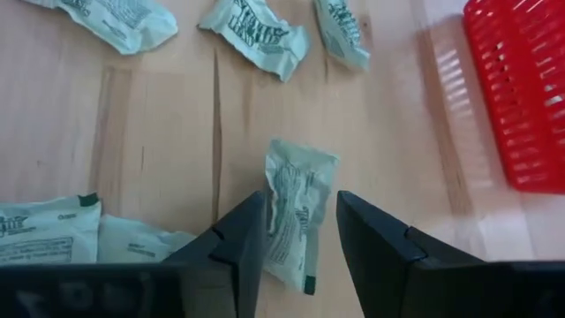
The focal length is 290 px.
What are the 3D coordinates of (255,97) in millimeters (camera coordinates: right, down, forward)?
(-11, -27, 130)

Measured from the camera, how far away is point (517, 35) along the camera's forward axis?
0.15 metres

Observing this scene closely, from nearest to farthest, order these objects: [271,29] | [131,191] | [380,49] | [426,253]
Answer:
[426,253], [131,191], [271,29], [380,49]

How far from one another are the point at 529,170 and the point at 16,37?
9.56 inches

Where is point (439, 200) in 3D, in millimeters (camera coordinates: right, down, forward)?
(82, 22, 147)

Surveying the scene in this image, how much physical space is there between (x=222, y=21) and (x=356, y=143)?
0.08m

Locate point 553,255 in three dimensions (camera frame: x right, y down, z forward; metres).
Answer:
(0.156, 0.056, 0.162)

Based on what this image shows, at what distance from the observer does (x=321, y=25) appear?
5.89 inches

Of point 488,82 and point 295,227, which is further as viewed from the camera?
point 488,82

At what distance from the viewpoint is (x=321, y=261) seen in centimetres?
12.1

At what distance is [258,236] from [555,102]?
15.9cm

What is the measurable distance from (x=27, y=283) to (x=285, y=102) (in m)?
0.11

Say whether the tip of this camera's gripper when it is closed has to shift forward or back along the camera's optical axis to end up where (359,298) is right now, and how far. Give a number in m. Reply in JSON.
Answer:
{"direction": "back", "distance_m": 0.023}

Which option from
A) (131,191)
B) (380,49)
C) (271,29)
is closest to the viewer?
(131,191)

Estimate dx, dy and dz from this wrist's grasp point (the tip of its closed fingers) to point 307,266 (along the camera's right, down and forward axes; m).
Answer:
(0.000, 0.025, 0.005)

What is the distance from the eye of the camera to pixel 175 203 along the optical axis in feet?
0.36

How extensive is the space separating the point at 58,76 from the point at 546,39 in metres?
0.22

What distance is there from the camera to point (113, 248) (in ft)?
0.32

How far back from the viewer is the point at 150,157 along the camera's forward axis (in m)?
0.11

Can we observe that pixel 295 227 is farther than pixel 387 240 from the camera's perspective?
Yes

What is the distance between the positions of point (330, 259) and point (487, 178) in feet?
0.36

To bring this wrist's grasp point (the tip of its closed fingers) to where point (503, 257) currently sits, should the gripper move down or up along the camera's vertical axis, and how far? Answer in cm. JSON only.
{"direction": "down", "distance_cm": 3.4}

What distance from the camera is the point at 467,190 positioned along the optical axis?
155 millimetres

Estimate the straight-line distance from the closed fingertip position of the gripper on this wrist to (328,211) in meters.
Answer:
0.02

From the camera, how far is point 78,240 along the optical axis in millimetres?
93

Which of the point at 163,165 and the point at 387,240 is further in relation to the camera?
the point at 163,165

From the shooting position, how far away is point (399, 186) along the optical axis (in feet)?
0.47
